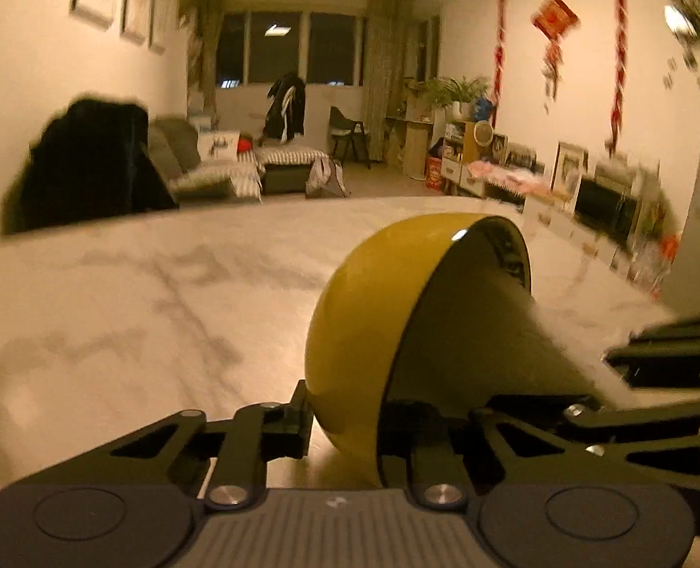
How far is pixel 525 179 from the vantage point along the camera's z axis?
2767 millimetres

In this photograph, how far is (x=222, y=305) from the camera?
287 millimetres

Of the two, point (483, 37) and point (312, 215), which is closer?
point (312, 215)

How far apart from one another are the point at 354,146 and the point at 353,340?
5.314 meters

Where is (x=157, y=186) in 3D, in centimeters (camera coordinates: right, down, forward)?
(-59.4, -30.9, 100.0)

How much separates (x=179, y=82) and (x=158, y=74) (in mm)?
795

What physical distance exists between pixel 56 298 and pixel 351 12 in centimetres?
595.0

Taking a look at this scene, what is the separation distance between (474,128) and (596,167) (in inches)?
68.45

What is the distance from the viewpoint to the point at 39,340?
0.731 ft

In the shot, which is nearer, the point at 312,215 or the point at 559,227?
the point at 312,215

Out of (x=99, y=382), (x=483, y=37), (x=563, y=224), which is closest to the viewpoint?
(x=99, y=382)

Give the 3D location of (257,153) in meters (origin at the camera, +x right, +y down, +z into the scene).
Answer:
(-0.917, -1.321, 3.449)

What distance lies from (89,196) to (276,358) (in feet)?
3.220

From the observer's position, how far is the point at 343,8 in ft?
14.503

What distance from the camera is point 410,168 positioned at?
478.0 cm

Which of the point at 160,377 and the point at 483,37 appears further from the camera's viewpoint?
the point at 483,37

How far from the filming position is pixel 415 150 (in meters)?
4.695

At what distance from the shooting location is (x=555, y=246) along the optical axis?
1.529 feet

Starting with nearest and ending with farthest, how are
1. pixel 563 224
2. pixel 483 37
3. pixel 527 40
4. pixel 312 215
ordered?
pixel 312 215 → pixel 563 224 → pixel 527 40 → pixel 483 37

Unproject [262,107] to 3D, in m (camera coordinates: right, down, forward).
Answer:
(-1.219, -2.548, 4.726)

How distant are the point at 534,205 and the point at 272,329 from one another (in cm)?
270.7

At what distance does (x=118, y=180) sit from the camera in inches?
34.57

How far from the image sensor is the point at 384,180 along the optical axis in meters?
4.400
